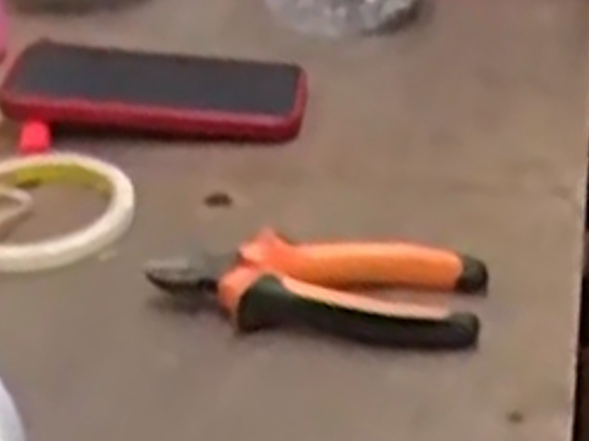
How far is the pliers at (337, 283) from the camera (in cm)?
68.6
